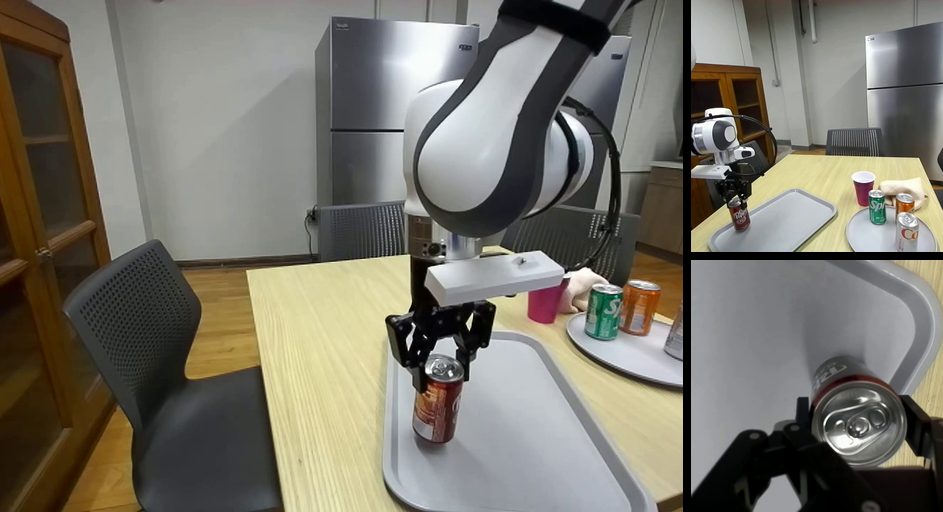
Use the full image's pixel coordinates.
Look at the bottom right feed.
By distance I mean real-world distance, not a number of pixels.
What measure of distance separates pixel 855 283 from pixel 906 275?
0.044m

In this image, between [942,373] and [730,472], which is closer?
[730,472]

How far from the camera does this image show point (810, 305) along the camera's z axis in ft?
0.789

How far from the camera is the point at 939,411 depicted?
10.78 inches

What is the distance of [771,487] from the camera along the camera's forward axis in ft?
0.982

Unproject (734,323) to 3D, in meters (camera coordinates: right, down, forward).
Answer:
(-0.080, -0.061, 0.244)

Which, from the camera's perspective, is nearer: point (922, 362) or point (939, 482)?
point (939, 482)

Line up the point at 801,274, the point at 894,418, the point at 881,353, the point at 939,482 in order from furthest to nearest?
the point at 881,353 → the point at 801,274 → the point at 894,418 → the point at 939,482

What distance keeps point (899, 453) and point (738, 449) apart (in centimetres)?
22.7

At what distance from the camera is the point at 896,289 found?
0.755 feet

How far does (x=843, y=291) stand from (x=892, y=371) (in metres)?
0.092

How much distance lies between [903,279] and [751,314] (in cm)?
14.0

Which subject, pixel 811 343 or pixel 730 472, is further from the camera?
pixel 811 343

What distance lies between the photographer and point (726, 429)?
277 millimetres

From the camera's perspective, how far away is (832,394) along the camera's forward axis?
0.150 m

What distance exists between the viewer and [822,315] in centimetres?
24.3

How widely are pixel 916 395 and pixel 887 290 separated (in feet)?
0.356

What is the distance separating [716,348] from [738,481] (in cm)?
19.2

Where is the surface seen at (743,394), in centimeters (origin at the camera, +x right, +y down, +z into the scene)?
(-7.7, 0.9, 26.6)

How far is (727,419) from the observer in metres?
0.274

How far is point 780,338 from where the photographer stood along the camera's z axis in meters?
0.249

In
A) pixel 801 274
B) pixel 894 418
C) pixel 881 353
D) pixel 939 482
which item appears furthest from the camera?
pixel 881 353

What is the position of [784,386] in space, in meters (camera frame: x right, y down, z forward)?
(-0.033, 0.001, 0.263)
